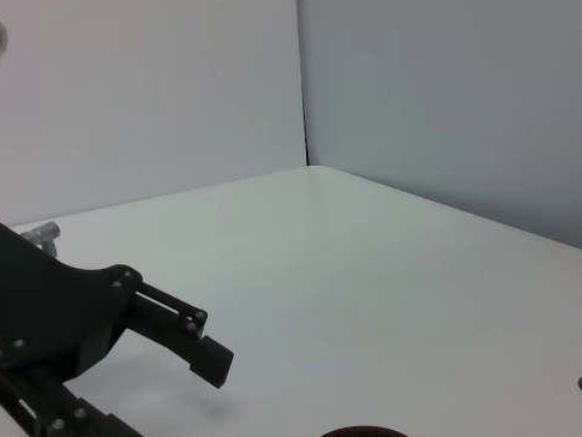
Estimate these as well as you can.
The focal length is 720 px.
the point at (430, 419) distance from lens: 36.7 centimeters
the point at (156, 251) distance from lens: 63.8 centimeters
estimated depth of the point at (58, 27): 71.3 centimeters
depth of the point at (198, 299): 53.3 centimeters
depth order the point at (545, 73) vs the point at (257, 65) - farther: the point at (257, 65)
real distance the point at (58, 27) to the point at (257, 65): 21.9 centimeters
